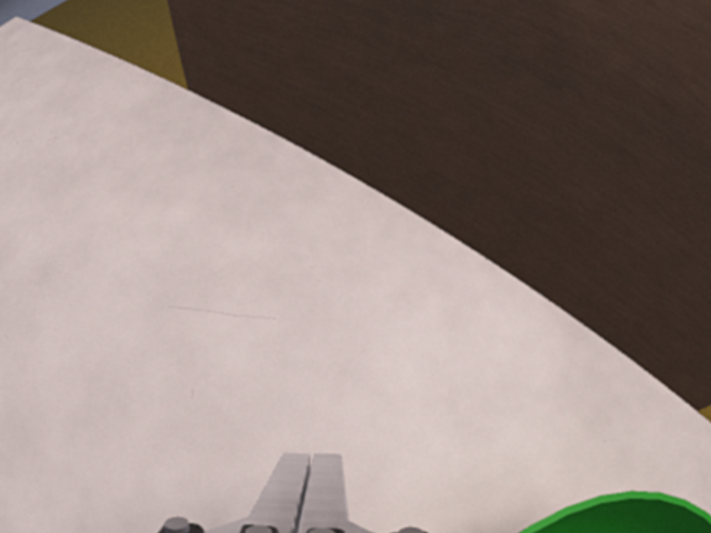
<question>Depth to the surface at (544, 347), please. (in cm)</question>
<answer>22.4 cm.</answer>
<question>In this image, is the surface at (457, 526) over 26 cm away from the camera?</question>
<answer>No.</answer>
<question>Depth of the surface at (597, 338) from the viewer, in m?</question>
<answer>0.228 m.</answer>
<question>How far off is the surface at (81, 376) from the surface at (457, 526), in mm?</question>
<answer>212 mm.</answer>
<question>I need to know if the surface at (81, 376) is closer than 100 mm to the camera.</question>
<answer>No.</answer>
